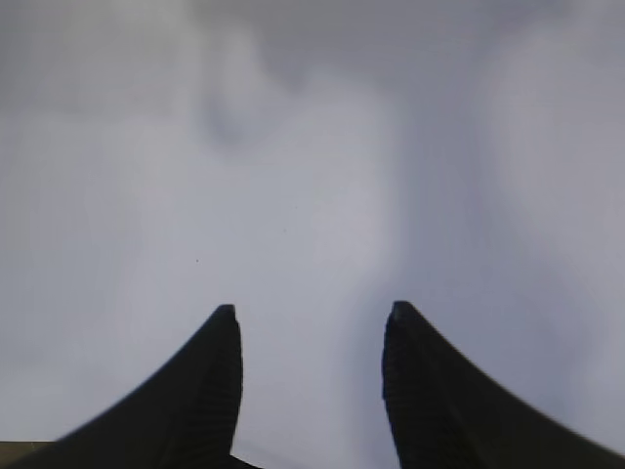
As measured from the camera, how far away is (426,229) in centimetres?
26.0

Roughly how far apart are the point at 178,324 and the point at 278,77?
161 mm

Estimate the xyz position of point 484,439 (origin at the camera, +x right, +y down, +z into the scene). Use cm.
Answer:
(2.3, 3.0, 6.6)

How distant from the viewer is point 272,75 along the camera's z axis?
241 mm

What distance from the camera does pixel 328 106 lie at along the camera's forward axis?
0.799 feet

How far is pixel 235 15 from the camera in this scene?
23.4cm

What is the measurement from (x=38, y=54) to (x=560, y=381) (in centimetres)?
33.9

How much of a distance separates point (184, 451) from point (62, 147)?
24.1 centimetres

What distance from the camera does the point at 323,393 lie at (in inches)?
11.89

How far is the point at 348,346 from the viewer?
0.289m

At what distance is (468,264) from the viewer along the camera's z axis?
0.865ft

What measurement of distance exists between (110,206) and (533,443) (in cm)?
25.7

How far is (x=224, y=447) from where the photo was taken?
0.100 metres

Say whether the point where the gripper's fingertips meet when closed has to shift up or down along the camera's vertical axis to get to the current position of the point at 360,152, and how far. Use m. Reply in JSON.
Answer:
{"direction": "up", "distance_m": 0.059}

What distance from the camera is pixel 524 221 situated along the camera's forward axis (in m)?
0.253

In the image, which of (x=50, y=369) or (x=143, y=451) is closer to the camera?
(x=143, y=451)

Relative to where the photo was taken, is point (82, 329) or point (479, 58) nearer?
point (479, 58)

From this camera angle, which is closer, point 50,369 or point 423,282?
point 423,282

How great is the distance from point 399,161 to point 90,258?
189mm

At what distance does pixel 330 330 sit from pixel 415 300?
5.4 cm

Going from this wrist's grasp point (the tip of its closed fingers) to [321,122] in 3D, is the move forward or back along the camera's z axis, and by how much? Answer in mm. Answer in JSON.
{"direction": "forward", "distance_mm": 125}

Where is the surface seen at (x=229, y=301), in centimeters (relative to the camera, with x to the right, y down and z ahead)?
(-5.1, 5.1, 28.7)

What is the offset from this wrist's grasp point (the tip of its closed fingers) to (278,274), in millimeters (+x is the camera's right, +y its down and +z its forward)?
(-20, 8, 156)

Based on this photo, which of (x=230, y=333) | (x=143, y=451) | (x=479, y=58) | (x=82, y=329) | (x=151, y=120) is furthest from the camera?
(x=82, y=329)

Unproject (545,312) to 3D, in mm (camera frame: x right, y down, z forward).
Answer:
(128, 53, 268)

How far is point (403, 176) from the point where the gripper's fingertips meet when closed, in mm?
146

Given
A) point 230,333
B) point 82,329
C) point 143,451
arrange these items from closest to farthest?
1. point 143,451
2. point 230,333
3. point 82,329
